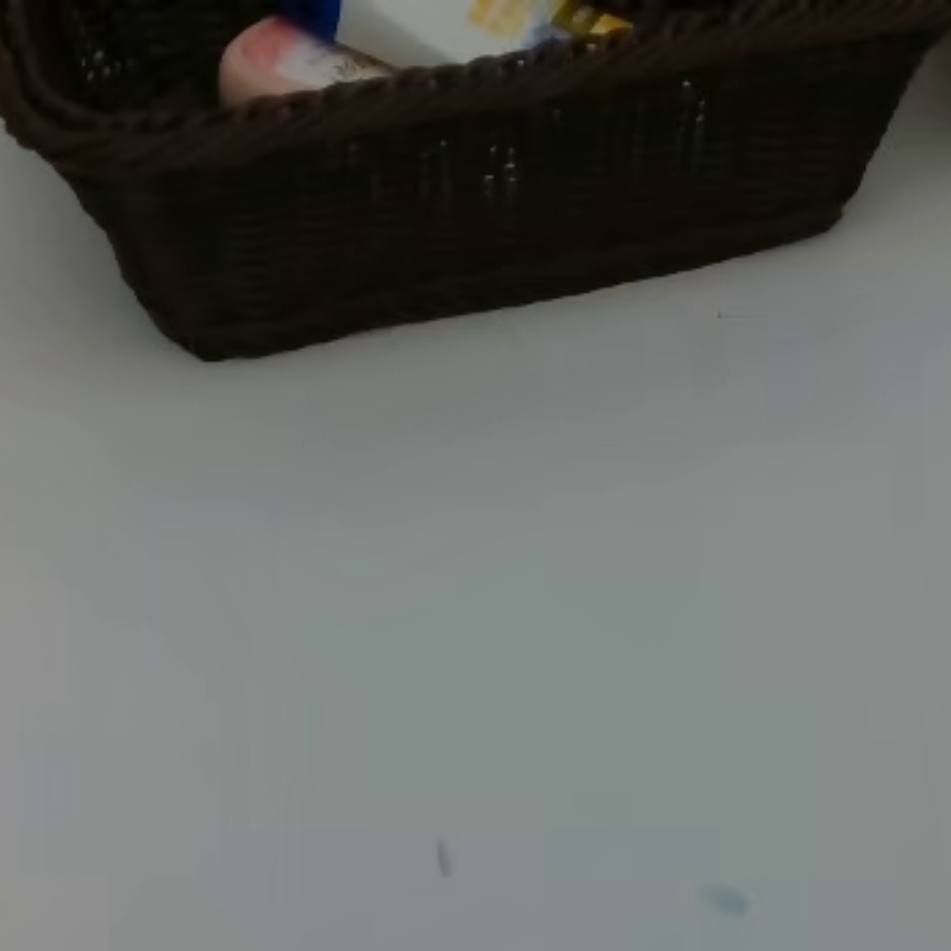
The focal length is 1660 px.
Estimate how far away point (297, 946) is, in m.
0.414
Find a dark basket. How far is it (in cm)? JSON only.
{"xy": [705, 135], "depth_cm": 51.0}
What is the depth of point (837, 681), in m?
0.465
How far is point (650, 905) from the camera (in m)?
0.422
